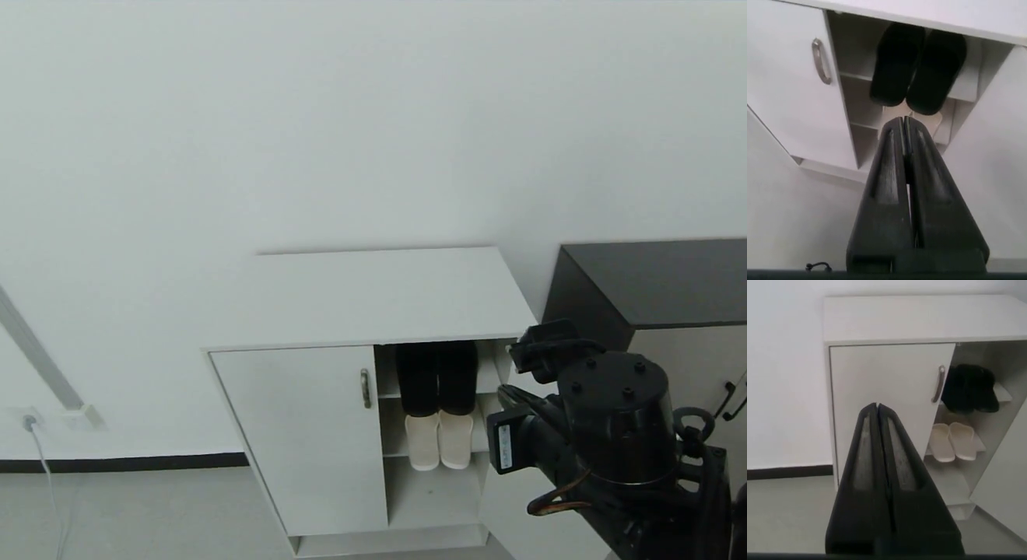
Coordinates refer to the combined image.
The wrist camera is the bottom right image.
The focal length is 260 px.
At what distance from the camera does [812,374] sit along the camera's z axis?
0.873 m

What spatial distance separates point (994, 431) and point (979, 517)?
51.0 centimetres

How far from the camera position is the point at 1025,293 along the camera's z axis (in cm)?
83.9

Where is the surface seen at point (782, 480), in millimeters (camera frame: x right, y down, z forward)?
(-512, 296, 1192)

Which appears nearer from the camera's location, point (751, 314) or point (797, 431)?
point (751, 314)

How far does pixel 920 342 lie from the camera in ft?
1.742

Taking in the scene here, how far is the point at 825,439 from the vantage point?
109.0 cm

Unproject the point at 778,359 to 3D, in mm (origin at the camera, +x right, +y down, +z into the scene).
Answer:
(-361, -201, 813)

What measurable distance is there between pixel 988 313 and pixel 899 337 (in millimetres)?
291

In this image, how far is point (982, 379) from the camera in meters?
0.821

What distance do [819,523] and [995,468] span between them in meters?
0.733

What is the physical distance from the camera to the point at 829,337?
48.4cm

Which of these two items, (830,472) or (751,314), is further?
(830,472)

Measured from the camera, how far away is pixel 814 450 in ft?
3.700

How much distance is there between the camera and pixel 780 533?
1023 mm

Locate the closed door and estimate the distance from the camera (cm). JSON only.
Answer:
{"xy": [889, 397], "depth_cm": 60.7}

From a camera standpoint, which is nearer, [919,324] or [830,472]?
[919,324]

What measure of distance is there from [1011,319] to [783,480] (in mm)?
1109
